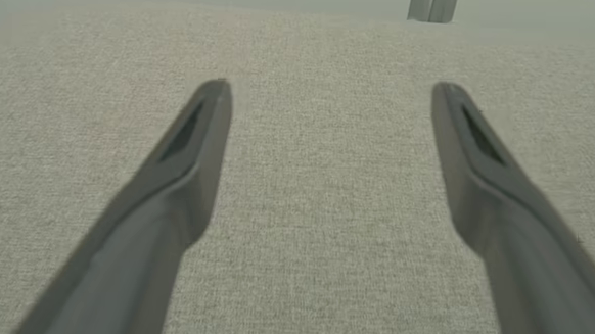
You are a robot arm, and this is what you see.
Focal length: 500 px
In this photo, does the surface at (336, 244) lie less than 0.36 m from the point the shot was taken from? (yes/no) yes
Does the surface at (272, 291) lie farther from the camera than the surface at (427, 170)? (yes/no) no
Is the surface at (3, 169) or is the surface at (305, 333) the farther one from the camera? The surface at (3, 169) lies farther out.
